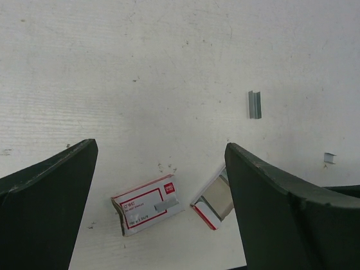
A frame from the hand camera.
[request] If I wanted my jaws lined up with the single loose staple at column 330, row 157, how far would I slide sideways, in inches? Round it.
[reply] right 9 in
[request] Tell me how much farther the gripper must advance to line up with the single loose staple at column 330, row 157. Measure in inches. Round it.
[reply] 4 in
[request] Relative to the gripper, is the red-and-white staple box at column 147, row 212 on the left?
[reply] yes
